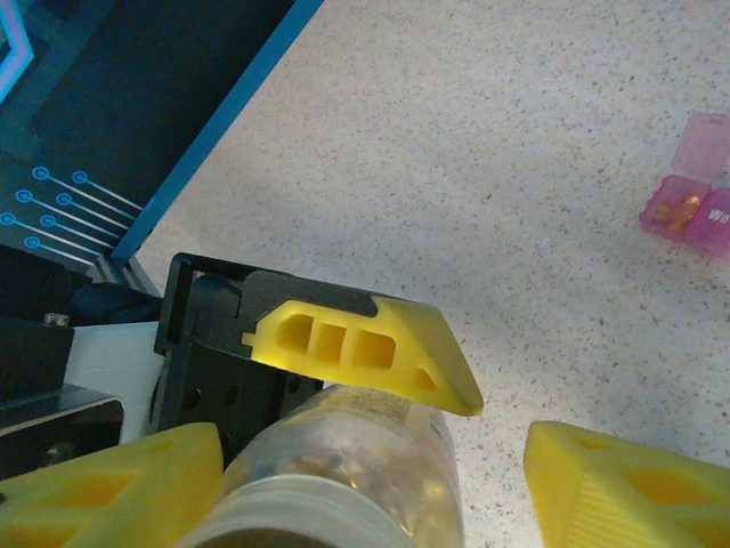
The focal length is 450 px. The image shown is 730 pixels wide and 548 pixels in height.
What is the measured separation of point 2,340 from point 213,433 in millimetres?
48

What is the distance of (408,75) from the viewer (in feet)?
1.554

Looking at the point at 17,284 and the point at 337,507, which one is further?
the point at 17,284

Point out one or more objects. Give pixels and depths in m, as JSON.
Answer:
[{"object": "pink box", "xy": [690, 188], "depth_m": 0.282}, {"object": "vial", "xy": [365, 445], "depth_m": 0.086}]

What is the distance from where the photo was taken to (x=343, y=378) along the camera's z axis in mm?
119

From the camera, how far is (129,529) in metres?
0.061

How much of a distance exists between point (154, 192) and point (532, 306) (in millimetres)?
577

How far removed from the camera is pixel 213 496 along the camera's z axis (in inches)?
3.38

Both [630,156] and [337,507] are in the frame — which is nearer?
[337,507]

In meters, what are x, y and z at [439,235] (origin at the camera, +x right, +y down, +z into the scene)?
(0.063, -0.037, 0.388)

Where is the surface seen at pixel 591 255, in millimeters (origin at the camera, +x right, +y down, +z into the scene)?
(162, -17, 320)

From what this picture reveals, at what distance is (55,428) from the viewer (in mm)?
95

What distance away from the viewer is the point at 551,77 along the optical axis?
0.387 m

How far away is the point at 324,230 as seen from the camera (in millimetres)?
457

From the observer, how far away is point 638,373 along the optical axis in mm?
281

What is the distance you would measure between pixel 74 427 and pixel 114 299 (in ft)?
0.370

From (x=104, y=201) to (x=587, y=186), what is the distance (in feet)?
2.019

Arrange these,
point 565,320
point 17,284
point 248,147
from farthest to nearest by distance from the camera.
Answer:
point 248,147, point 565,320, point 17,284
